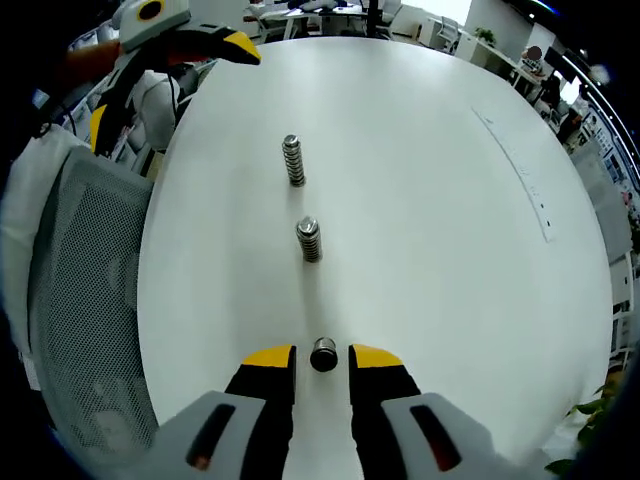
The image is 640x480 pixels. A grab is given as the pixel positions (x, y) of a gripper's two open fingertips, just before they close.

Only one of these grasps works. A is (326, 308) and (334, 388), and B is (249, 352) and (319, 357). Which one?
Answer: A

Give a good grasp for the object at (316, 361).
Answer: [[297, 349], [352, 350]]

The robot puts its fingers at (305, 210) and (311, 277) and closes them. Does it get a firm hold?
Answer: Yes

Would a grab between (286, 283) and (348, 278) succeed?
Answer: No

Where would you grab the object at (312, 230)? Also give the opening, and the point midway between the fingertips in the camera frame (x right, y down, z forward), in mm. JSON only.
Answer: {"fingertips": [[285, 248], [334, 238]], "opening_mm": 37, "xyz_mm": [-10, -3, 159]}

